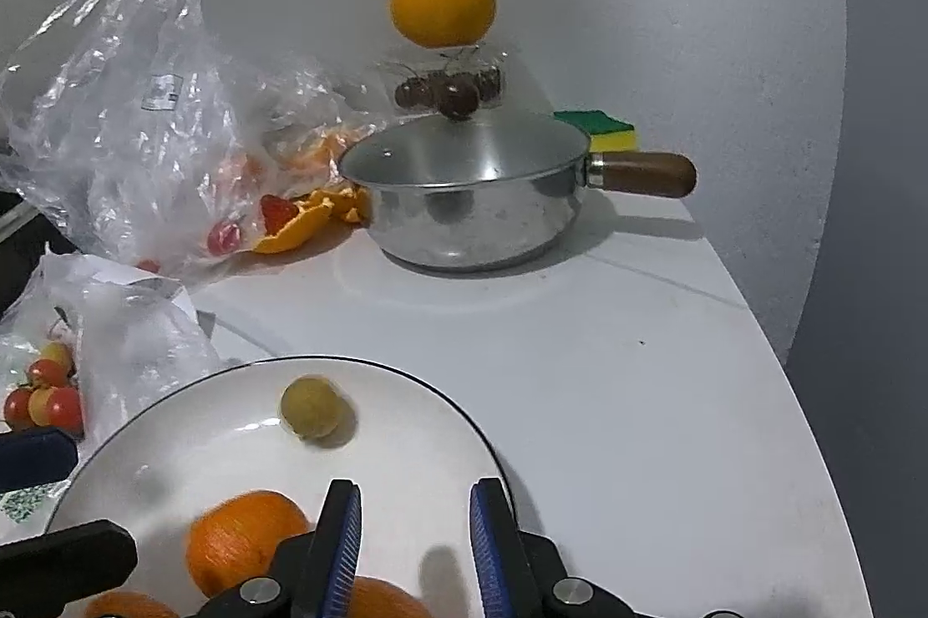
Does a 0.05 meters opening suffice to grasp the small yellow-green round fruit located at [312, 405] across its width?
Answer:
Yes
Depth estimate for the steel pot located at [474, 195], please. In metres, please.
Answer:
0.267 meters
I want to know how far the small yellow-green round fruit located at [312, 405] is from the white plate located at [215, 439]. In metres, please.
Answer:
0.054 meters
